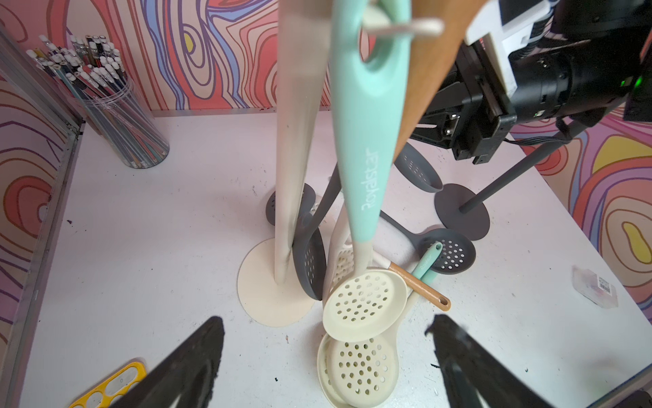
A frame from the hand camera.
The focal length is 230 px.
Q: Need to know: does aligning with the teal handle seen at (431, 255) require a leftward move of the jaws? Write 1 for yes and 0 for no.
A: 0
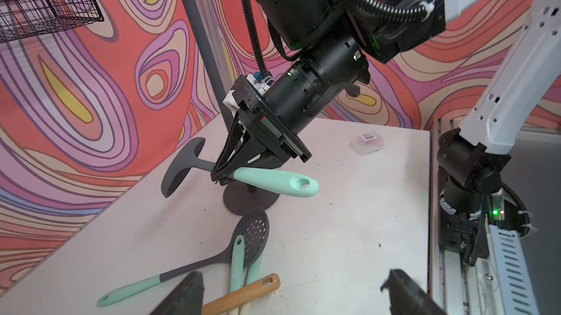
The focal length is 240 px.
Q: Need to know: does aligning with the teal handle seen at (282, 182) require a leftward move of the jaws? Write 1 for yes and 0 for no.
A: 1
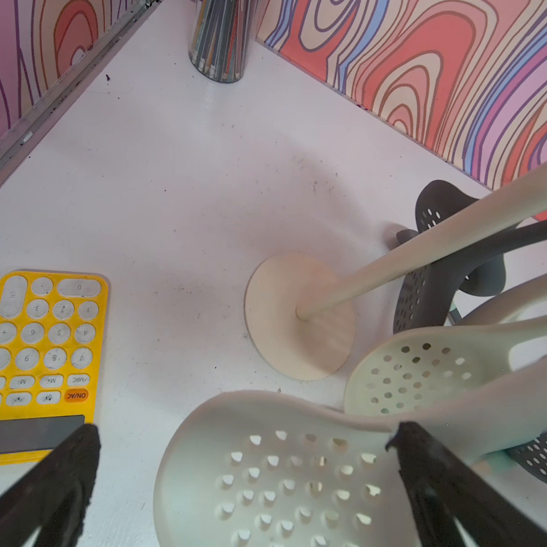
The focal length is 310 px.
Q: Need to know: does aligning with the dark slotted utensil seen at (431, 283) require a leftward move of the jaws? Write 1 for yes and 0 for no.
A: 0
